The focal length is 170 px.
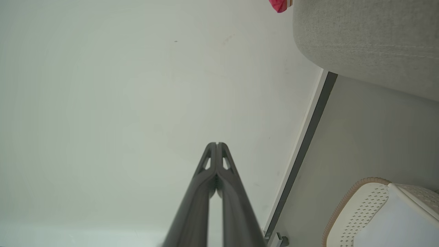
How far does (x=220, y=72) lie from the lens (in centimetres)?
58.7

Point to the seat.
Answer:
(367, 37)

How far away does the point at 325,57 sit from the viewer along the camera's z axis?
0.27 m

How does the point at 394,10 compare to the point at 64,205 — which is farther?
the point at 64,205

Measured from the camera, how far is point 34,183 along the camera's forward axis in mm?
732

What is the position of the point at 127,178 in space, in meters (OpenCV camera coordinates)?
(-0.430, 0.200, 0.783)

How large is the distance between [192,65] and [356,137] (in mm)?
592

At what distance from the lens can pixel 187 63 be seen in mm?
566

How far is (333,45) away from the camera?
232 mm

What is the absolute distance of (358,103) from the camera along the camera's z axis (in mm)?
528

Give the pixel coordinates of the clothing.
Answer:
[280,5]

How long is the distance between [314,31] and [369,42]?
0.10 metres

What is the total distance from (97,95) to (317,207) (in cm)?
96.4

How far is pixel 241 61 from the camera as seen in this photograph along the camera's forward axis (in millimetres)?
575

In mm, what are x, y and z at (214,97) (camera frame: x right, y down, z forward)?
(-16, -145, 631)

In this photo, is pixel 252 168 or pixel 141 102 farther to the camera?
pixel 252 168

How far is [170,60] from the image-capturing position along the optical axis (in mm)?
557

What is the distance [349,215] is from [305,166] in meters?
0.38

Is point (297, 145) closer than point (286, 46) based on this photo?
No
